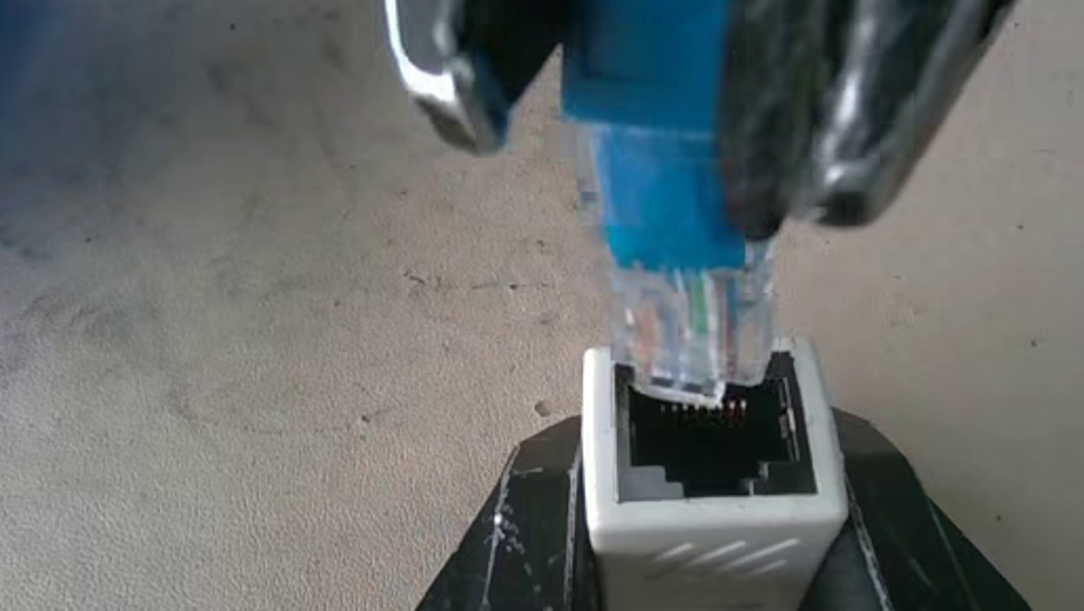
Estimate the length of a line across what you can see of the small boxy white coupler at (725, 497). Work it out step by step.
Actual size ≈ 2.1 cm
Edge pixels: (586, 503), (845, 492)
Apparent size = √((845 - 586)² + (503 - 492)²) = 259 px
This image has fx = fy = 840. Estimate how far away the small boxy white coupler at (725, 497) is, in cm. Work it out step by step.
Depth = focal length · actual size / apparent size = 840 · 2.1 / 259 = 6.8 cm
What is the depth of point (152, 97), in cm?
13.4
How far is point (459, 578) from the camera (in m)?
0.065
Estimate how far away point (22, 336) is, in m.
0.111
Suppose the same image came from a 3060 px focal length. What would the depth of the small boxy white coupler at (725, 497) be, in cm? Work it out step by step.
Depth = focal length · actual size / apparent size = 3060 · 2.1 / 259 = 24.8 cm
